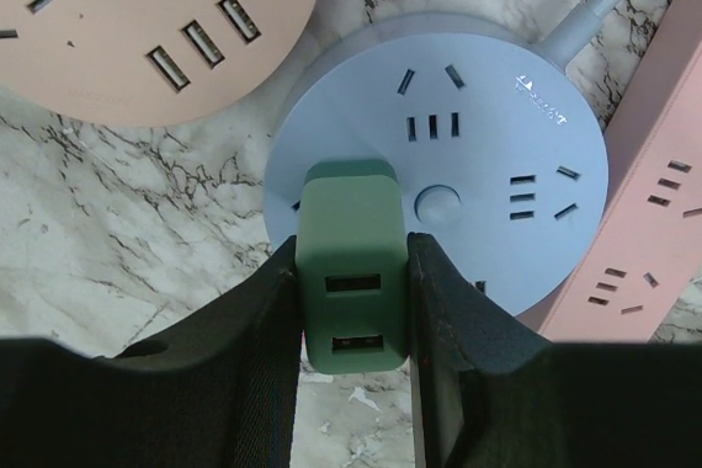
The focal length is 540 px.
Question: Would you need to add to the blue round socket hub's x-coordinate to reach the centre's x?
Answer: no

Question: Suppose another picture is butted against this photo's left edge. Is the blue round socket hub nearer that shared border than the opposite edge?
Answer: no

